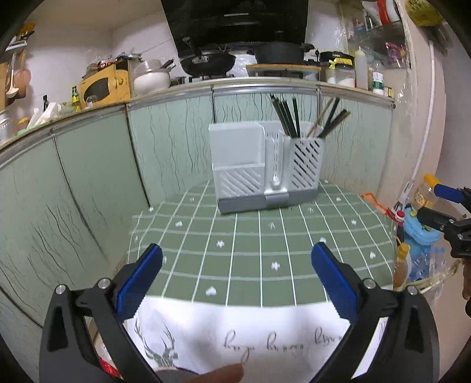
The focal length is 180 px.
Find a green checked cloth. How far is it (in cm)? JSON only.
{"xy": [250, 258], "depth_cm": 29.3}
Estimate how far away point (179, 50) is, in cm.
94.3
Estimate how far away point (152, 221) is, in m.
0.388
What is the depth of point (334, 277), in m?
0.076
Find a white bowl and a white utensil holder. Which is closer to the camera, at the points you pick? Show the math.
White bowl: pixel (149, 83), depth ≈ 64.6 cm
White utensil holder: pixel (287, 180), depth ≈ 38.0 cm
Compare the depths: 38.0 < 64.6
Closer to the camera: white utensil holder
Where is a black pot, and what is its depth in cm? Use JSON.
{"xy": [275, 52], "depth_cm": 71.7}
